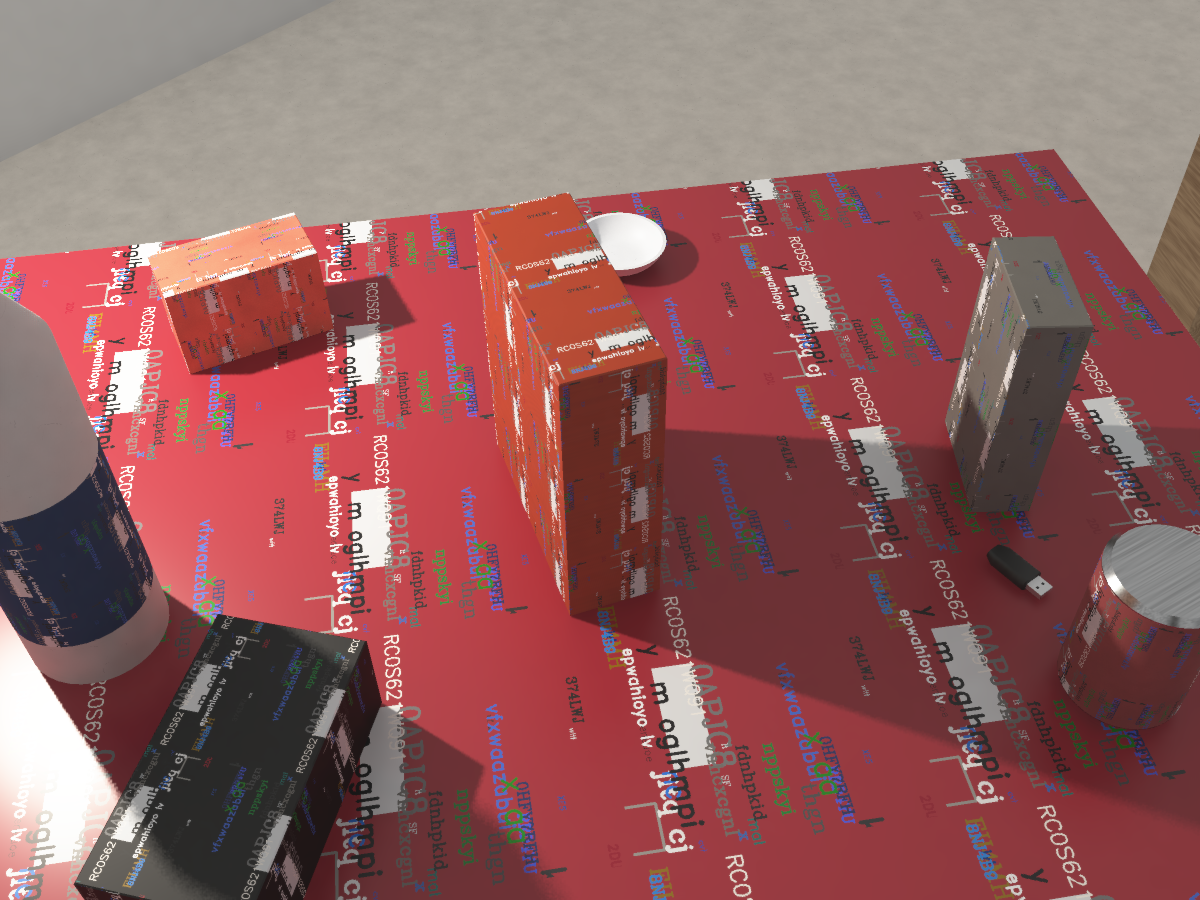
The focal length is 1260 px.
Looking through the camera, the can located at (x=1136, y=629) is about 69.3 cm away.
Between the box located at (x=242, y=291) and the bowl located at (x=628, y=241), the distance is 32.8 cm.
The segment joining pixel (x=385, y=399) and the can located at (x=1136, y=629) has a length of 54.8 cm.
